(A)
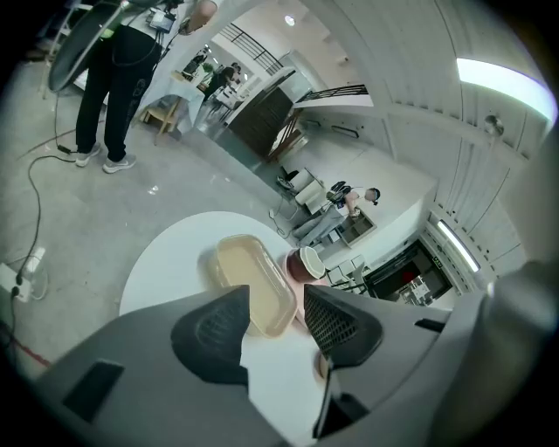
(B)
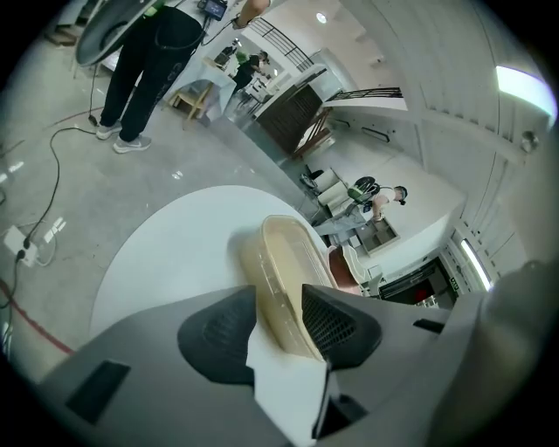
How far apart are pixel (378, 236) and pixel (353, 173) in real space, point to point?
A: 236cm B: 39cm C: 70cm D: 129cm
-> A: 236cm
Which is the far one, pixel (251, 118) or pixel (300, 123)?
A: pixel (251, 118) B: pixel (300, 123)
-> B: pixel (300, 123)
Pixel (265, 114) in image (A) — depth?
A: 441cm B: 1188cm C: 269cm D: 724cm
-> A: 441cm
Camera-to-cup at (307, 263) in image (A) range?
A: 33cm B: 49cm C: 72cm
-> A: 33cm
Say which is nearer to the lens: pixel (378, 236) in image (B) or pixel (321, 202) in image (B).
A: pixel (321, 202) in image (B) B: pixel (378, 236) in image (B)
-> B: pixel (378, 236) in image (B)
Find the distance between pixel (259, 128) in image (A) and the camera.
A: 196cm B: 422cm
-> B: 422cm
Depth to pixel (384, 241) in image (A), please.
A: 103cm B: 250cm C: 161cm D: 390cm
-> B: 250cm
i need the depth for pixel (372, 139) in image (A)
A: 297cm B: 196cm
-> A: 297cm
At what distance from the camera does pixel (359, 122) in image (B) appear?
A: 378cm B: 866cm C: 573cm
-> A: 378cm
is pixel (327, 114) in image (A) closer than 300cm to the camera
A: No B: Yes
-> A: No
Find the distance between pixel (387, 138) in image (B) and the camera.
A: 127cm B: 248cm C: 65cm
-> B: 248cm
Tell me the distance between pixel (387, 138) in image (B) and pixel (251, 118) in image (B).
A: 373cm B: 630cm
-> A: 373cm
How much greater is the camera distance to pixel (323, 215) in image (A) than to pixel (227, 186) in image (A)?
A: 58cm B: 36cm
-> B: 36cm
